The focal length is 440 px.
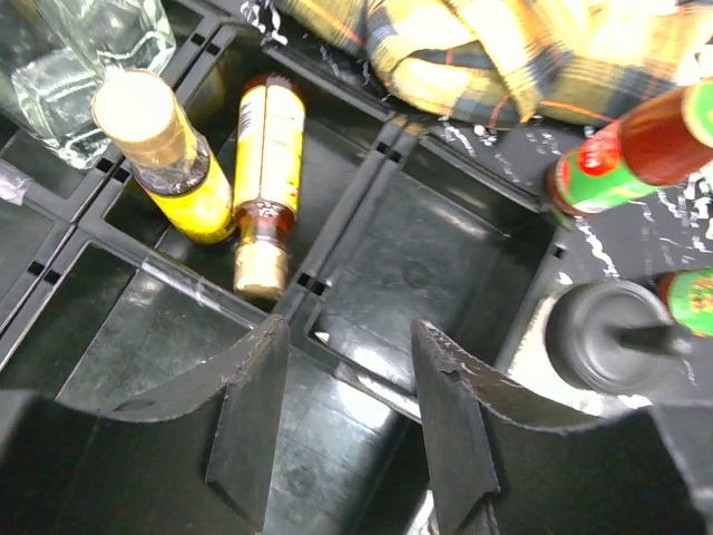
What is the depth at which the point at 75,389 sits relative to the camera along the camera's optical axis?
0.286m

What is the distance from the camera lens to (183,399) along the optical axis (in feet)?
0.249

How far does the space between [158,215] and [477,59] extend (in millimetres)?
252

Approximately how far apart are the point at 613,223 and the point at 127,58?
1.254ft

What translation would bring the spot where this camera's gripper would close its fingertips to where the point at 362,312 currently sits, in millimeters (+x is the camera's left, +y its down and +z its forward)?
(-5, 10, 165)

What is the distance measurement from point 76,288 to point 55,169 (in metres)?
0.114

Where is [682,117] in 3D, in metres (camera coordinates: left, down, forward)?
(-0.171, -0.081, 0.227)

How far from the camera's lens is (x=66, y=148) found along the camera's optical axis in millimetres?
272

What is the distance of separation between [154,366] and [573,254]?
32.4 cm

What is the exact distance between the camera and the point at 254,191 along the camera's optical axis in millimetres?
250

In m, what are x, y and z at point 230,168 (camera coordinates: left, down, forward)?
(0.092, -0.074, 0.313)

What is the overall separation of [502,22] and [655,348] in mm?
247

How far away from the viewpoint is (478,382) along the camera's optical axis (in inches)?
3.49

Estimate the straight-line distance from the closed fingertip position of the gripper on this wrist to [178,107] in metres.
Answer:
0.109

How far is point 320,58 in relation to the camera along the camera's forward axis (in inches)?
13.33

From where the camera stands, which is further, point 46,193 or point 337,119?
point 337,119

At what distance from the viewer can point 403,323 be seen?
1.038ft

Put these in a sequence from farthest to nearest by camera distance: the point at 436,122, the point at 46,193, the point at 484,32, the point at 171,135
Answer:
the point at 436,122
the point at 484,32
the point at 46,193
the point at 171,135

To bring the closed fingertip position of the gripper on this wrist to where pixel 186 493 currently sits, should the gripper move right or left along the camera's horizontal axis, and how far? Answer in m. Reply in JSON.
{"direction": "left", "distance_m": 0.023}

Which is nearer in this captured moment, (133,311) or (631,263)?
(133,311)

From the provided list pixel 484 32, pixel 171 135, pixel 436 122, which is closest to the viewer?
pixel 171 135

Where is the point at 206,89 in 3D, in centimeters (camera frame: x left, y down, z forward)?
(8.7, -10.5, 24.8)

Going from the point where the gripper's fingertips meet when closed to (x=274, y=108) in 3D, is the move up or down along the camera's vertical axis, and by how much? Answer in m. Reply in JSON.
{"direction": "up", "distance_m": 0.122}

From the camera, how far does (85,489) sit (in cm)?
4.2

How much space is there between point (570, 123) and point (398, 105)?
0.480 feet

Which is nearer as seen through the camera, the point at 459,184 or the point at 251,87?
the point at 251,87

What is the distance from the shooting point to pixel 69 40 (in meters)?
0.260
